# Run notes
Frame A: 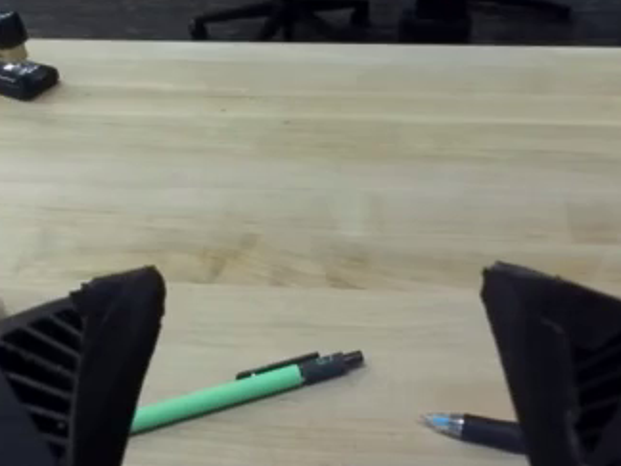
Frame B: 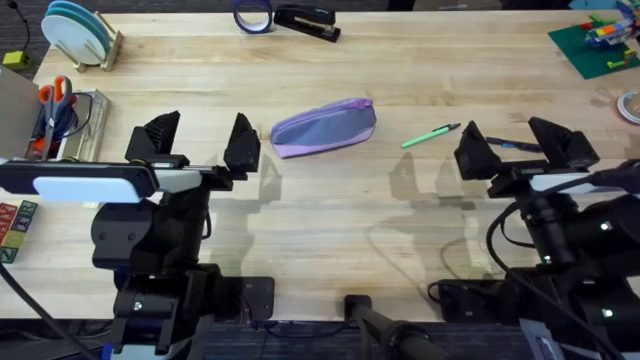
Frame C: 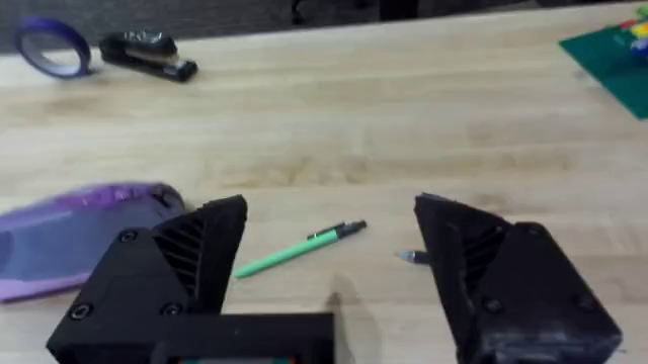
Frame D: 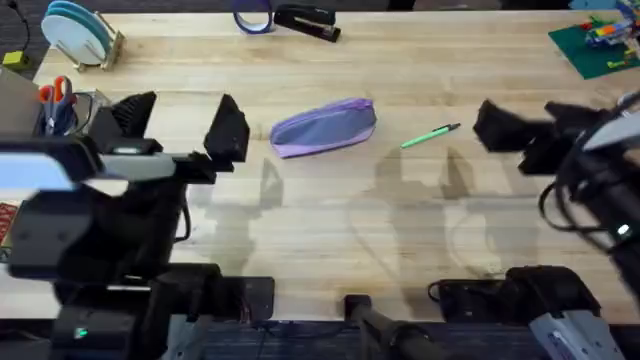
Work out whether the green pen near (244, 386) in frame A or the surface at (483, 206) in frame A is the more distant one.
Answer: I'd go with the surface at (483, 206) in frame A.
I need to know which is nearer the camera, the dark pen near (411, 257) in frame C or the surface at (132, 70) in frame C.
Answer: Going with the dark pen near (411, 257) in frame C.
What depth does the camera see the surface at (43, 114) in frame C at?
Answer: Close to 57.0 cm.
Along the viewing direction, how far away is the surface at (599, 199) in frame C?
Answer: About 38.3 cm from the camera.
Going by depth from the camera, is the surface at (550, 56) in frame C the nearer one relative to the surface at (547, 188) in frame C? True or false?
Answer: false
